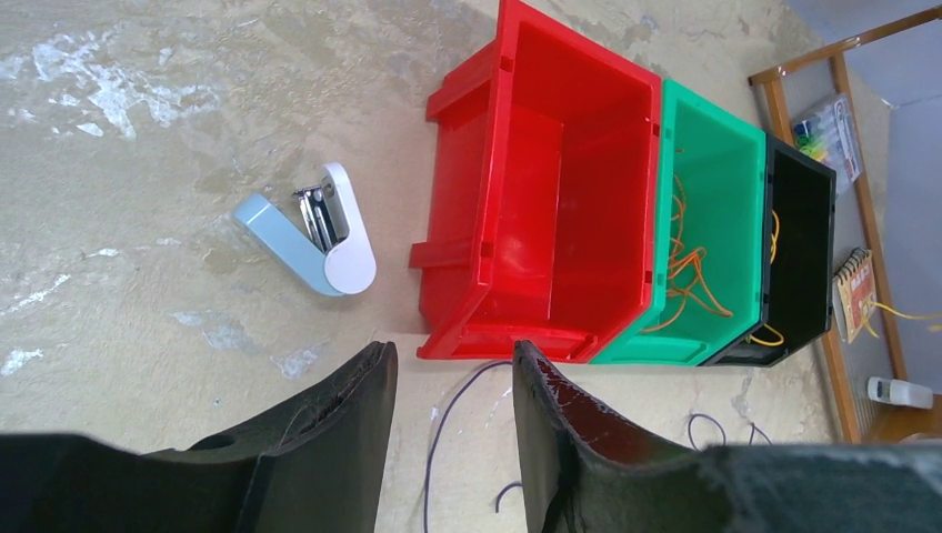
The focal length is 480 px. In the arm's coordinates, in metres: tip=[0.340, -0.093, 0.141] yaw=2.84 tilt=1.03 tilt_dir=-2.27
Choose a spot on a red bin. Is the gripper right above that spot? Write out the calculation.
Red bin: at (534, 255)
Spot straight below the gripper: (332, 334)
Offset right in the picture ≈ 0.137 m
Offset up in the picture ≈ 0.051 m
Picture right, in the arm's axes = (cos(yaw), sin(yaw)) = (cos(2.84), sin(2.84)) = (-0.955, 0.297)
Picture up, in the arm's axes = (-sin(yaw), cos(yaw)) = (-0.297, -0.955)
Move = offset right · picture right + offset up · picture up = 0.137 · (-0.955, 0.297) + 0.051 · (-0.297, -0.955) = (-0.146, -0.008) m
Target = tip + move = (0.340, -0.093) + (-0.146, -0.008) = (0.194, -0.101) m
Length of the move = √((-0.146)² + (-0.008)²) = 0.146 m
Lined up (within 0.02 m)? 0.146 ≥ 0.02, so no
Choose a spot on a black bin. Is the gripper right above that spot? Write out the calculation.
Black bin: at (802, 178)
Spot straight below the gripper: (332, 334)
Offset right in the picture ≈ 0.376 m
Offset up in the picture ≈ 0.127 m
Picture right, in the arm's axes = (cos(yaw), sin(yaw)) = (cos(2.84), sin(2.84)) = (-0.955, 0.297)
Picture up, in the arm's axes = (-sin(yaw), cos(yaw)) = (-0.297, -0.955)
Move = offset right · picture right + offset up · picture up = 0.376 · (-0.955, 0.297) + 0.127 · (-0.297, -0.955) = (-0.397, -0.010) m
Target = tip + move = (0.340, -0.093) + (-0.397, -0.010) = (-0.057, -0.103) m
Length of the move = √((-0.397)² + (-0.010)²) = 0.397 m
Lined up (within 0.02 m)? 0.397 ≥ 0.02, so no
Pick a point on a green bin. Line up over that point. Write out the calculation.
Green bin: at (711, 144)
Spot straight below the gripper: (332, 334)
Offset right in the picture ≈ 0.260 m
Offset up in the picture ≈ 0.137 m
Picture right, in the arm's axes = (cos(yaw), sin(yaw)) = (cos(2.84), sin(2.84)) = (-0.955, 0.297)
Picture up, in the arm's axes = (-sin(yaw), cos(yaw)) = (-0.297, -0.955)
Move = offset right · picture right + offset up · picture up = 0.260 · (-0.955, 0.297) + 0.137 · (-0.297, -0.955) = (-0.289, -0.054) m
Target = tip + move = (0.340, -0.093) + (-0.289, -0.054) = (0.051, -0.147) m
Length of the move = √((-0.289)² + (-0.054)²) = 0.294 m
Already lined up (within 0.02 m)? 0.294 ≥ 0.02, so no
